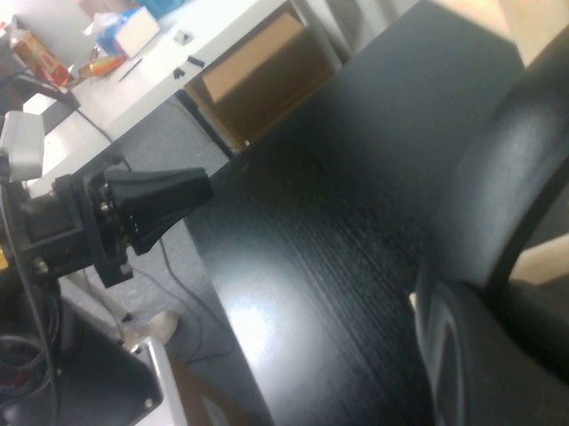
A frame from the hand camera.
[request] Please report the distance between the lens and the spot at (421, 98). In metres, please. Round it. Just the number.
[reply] 0.62
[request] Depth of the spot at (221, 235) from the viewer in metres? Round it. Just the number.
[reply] 0.64
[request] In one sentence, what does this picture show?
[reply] It shows a tilted, slightly blurry view of a black table in a cluttered workspace, with a curved black object on one side and a black mechanical device on the other.
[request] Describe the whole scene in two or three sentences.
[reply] A tilted view shows a dark wood-grained tabletop with a glossy patch of reflected light, and a large curved black object at the right. On the left is a black mechanical device with a tapered end and cables, above a grey floor. Beyond it are a brown open box and a white surface scattered with small packages and other items.
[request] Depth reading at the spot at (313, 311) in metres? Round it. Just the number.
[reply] 0.48
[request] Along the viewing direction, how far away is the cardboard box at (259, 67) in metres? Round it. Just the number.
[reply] 1.36
